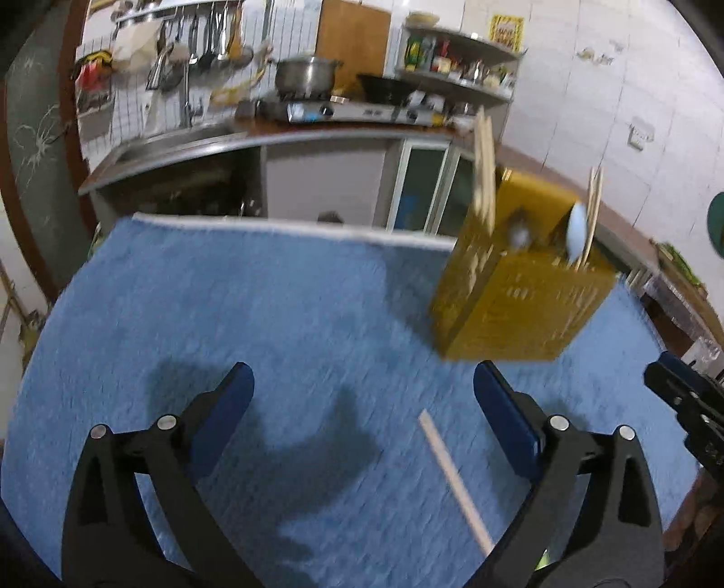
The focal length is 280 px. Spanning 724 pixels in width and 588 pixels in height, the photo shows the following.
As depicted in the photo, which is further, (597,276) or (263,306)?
(263,306)

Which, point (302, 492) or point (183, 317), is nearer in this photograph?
point (302, 492)

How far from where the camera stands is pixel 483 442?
0.188m

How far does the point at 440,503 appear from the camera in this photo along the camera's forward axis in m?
0.150

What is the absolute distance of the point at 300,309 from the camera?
10.48 inches

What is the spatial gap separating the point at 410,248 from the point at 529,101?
62.34 inches

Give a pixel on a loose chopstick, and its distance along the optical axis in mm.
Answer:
(454,479), 163 mm

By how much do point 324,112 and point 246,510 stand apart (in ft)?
3.381

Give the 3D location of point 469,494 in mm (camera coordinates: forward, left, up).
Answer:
(156, -81, -154)

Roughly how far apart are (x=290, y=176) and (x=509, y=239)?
0.858 metres

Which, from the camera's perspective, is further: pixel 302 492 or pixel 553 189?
pixel 553 189

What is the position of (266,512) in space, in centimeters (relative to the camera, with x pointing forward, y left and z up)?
(13.2, 6.3, -14.8)

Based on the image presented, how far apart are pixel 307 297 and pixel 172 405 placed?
167mm

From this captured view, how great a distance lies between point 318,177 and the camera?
99.2cm

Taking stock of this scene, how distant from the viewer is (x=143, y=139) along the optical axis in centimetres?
76.0

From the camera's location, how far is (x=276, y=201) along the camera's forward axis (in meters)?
0.943

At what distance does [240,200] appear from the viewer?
1121mm

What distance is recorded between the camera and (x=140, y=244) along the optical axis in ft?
0.959
